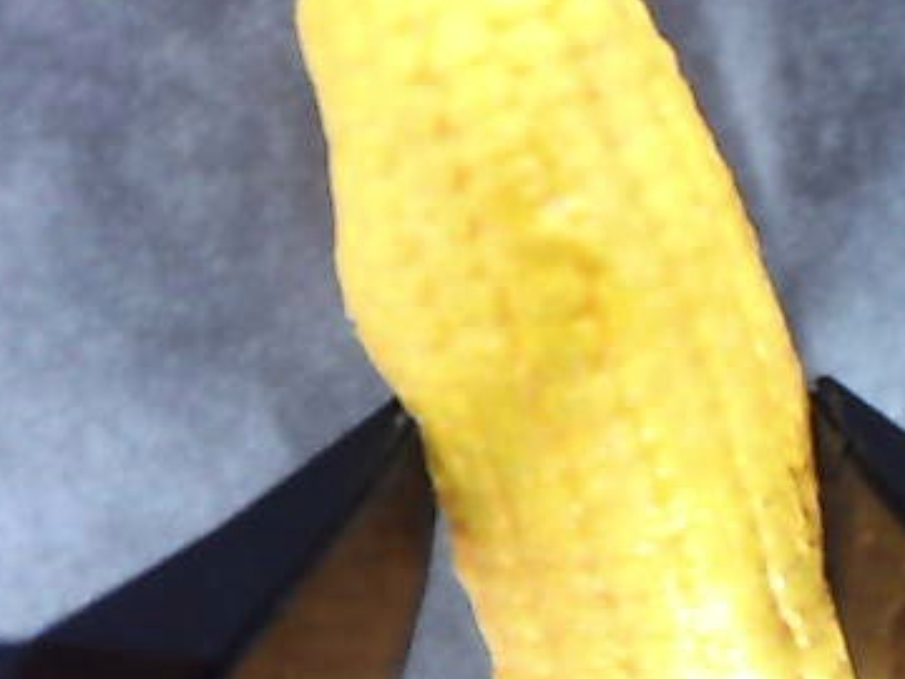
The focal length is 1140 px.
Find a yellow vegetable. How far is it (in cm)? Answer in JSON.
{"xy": [559, 292], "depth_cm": 11.1}
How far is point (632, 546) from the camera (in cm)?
11.5
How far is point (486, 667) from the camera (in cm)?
16.5
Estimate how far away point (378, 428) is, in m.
0.123
